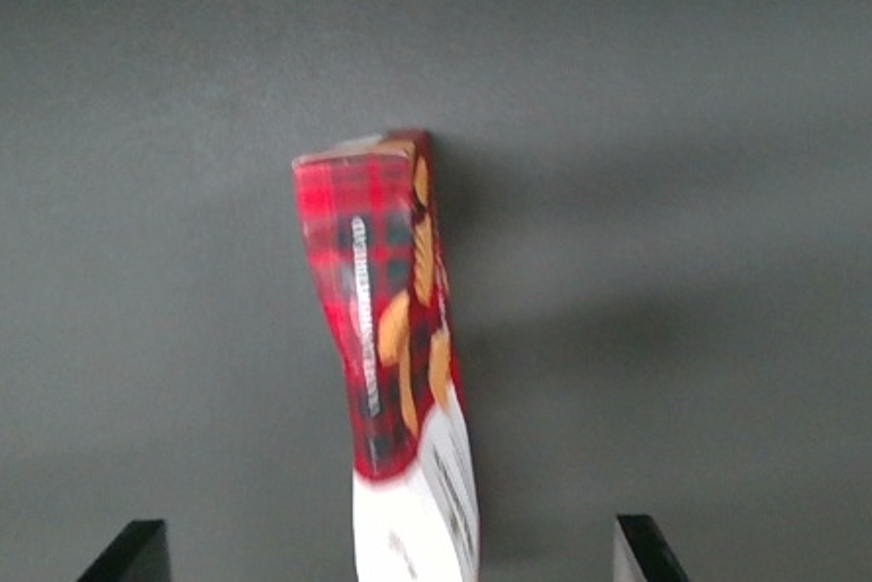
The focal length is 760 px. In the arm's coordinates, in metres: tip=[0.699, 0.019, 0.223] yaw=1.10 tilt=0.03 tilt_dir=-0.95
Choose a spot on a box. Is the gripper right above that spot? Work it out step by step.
Box: pixel (400, 388)
Going straight down, the gripper lands at: (411, 364)
Error right in the image ≈ -0.004 m
Error up in the image ≈ -0.008 m
Image right, in the arm's axes = (cos(yaw), sin(yaw)) = (cos(1.10), sin(1.10)) = (0.454, 0.891)
Image up, in the arm's axes = (-sin(yaw), cos(yaw)) = (-0.891, 0.454)
Move = error right × image right + error up × image up = -0.004 × (0.454, 0.891) + (-0.008) × (-0.891, 0.454) = (0.005, -0.007) m
New position = tip + move = (0.699, 0.019) + (0.005, -0.007) = (0.704, 0.012) m
Length of the move = √(0.005² + (-0.007)²) = 0.009 m
Lined up (within 0.02 m)? 0.009 < 0.02, so yes
